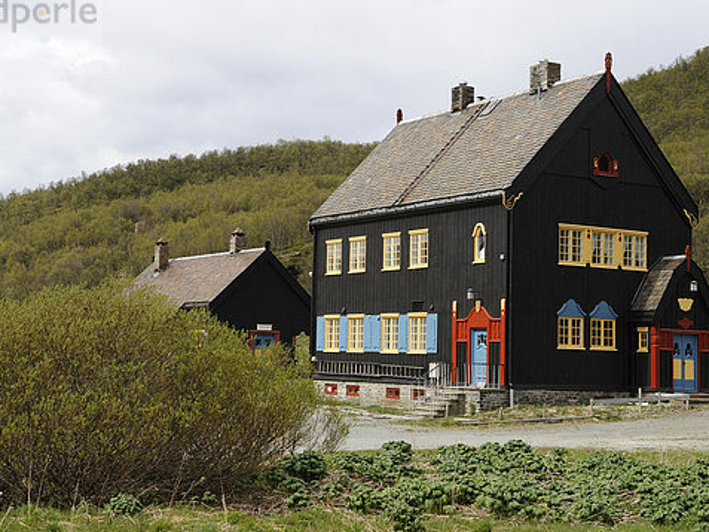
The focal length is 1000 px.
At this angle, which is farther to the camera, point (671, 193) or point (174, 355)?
point (671, 193)

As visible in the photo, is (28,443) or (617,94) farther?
(617,94)

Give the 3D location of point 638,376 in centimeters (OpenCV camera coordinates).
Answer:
(873, 341, 3095)

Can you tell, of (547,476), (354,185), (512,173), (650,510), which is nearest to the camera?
(650,510)

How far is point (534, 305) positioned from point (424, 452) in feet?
47.8

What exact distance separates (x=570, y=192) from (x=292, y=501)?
2067 cm

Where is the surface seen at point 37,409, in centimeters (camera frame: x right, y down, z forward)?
(-372, 169, 1161)

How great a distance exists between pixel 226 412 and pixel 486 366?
18.1 metres

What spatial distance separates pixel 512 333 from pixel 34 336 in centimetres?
1906

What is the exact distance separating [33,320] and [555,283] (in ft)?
66.7

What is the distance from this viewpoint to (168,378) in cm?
1261

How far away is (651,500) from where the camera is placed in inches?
458

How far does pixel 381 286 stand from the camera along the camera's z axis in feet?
113

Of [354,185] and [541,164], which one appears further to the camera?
[354,185]

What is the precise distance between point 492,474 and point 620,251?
19.7 meters

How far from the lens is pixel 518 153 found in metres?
30.5

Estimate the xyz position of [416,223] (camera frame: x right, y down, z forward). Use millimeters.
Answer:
(2057, -1397, 32948)

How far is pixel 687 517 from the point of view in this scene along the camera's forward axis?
1108 cm

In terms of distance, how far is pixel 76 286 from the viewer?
1302cm

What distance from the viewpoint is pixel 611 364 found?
30.8m

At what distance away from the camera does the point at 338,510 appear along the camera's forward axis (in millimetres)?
11784

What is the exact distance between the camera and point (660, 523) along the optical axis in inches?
439

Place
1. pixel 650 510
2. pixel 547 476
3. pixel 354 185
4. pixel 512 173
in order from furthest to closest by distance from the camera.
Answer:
pixel 354 185 → pixel 512 173 → pixel 547 476 → pixel 650 510
